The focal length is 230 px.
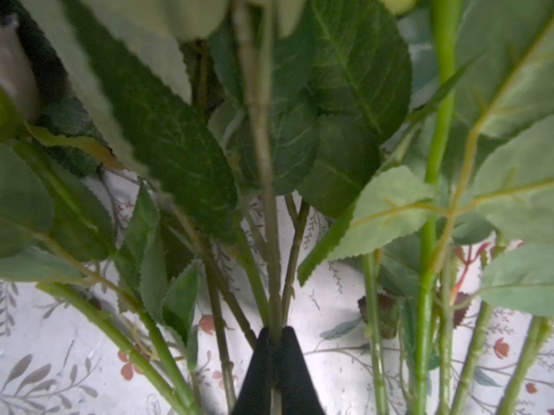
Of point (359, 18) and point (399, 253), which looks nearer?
point (359, 18)

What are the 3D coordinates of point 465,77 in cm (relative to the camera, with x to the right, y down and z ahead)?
(5.3, -3.4, 6.5)

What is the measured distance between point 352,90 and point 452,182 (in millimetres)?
41

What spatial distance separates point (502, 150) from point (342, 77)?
0.160 ft

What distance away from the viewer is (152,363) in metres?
0.116

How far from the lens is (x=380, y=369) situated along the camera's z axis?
0.121m

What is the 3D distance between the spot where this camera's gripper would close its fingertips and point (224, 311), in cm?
3.8

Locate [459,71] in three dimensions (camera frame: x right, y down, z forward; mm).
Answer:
(50, -35, 65)

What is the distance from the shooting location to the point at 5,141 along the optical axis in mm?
88

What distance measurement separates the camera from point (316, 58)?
0.069 metres

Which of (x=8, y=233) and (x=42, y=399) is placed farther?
(x=42, y=399)

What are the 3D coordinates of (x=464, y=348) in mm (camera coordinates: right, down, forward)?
(112, 79, 139)

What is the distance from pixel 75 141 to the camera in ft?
0.314

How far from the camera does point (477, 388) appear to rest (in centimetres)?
14.0

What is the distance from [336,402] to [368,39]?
6.23 inches

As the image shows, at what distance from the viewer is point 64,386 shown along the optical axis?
111 mm

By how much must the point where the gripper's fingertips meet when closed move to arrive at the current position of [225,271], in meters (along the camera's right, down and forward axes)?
(-0.026, -0.019, 0.028)

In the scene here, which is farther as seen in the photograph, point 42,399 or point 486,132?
point 42,399

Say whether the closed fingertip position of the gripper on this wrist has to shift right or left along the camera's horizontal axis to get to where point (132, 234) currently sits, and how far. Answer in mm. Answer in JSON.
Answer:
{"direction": "left", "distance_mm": 64}

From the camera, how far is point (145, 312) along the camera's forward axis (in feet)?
0.370

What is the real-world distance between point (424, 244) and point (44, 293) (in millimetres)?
169

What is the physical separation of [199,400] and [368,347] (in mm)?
94

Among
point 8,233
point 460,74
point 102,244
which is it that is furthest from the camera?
point 102,244

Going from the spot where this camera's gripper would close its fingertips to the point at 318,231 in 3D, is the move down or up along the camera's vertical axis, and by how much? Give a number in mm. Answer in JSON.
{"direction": "up", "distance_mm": 38}

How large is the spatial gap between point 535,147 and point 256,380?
0.315 feet

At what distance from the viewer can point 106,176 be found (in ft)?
0.382

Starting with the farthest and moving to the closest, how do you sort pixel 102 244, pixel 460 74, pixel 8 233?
pixel 102 244 > pixel 8 233 > pixel 460 74
